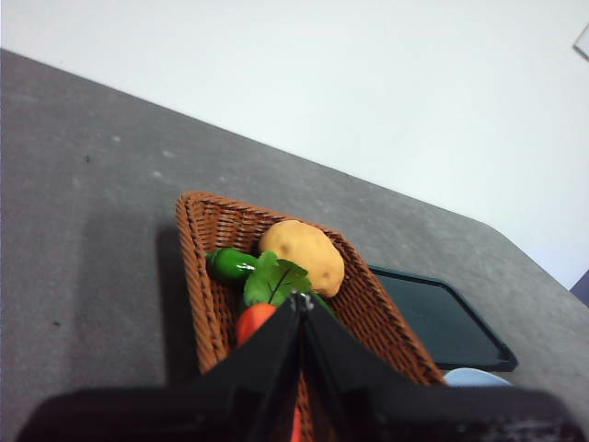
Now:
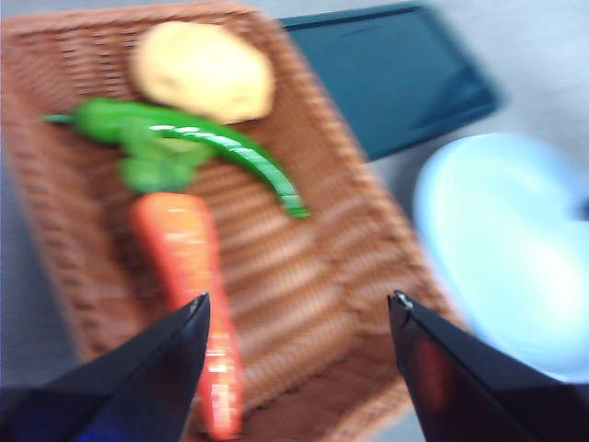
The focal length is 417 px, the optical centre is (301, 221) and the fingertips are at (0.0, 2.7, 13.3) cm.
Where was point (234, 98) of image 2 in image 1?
[322, 272]
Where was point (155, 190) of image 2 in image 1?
[260, 303]
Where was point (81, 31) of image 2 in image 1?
[237, 212]
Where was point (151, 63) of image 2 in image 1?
[275, 234]
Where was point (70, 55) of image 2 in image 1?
[223, 224]
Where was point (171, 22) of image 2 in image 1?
[292, 220]
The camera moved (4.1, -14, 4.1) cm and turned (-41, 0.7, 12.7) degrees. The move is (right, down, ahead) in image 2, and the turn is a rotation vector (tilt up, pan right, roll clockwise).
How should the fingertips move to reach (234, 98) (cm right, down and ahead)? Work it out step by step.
Same point in image 1: (322, 272)
Lens distortion: small
Without the rotation = (322, 272) rotated by (41, -0.7, -12.7) degrees = (294, -65)
Shift in y = -65 - 98 = -163 px
Pixels from centre = -65 - 221 = -286 px
Depth = (focal length * move down - pixels from centre * move ahead) / shift = (417 * (-14) - (-286) * 4.1) / (-163) = (-5838 - (-1172.6)) / (-163) = -4665.4 / (-163) = 28.6 cm
Right of the camera = (x - centre x) * depth / focal length = (234 - 301) * 28.6 / 417 = -4.6 cm
Down from the camera = (y - centre y) * depth / focal length = (98 - 221) * 28.6 / 417 = -8.4 cm
Offset = (right, down, depth) - fingertips = (-4.6, -8.4, 28.6) - (0.0, 2.7, 13.3) = (-4.6, -11.1, 15.3) cm
Is that point where the fingertips would close? no
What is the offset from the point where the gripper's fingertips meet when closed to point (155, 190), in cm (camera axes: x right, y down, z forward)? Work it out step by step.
Same point in image 1: (260, 303)
Lens distortion: small
Without the rotation = (260, 303) rotated by (41, -0.7, -12.7) degrees = (234, -6)
Shift in y = -6 - 190 = -196 px
Pixels from centre = -6 - 221 = -227 px
Depth = (focal length * move down - pixels from centre * move ahead) / shift = (417 * (-14) - (-227) * 4.1) / (-196) = (-5838 - (-930.7)) / (-196) = -4907.3 / (-196) = 25.0 cm
Right of the camera = (x - centre x) * depth / focal length = (155 - 301) * 25.0 / 417 = -8.8 cm
Down from the camera = (y - centre y) * depth / focal length = (190 - 221) * 25.0 / 417 = -1.9 cm
Offset = (right, down, depth) - fingertips = (-8.8, -1.9, 25.0) - (0.0, 2.7, 13.3) = (-8.8, -4.6, 11.7) cm
Is that point where the fingertips would close? no
